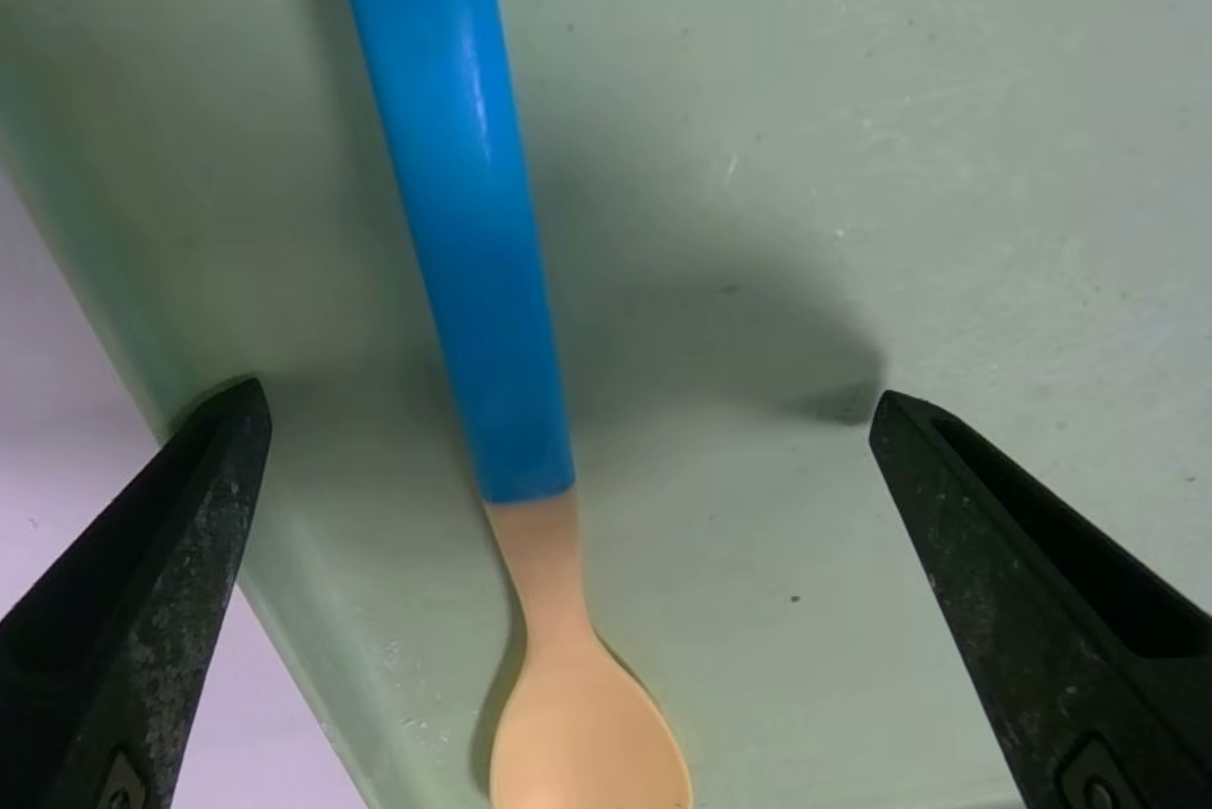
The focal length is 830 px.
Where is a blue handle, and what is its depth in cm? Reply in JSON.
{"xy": [426, 17], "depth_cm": 9.0}
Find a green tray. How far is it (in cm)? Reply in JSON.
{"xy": [952, 191], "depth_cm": 10.4}
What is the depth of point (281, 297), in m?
0.117
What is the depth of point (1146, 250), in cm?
10.8
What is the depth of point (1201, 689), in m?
0.070
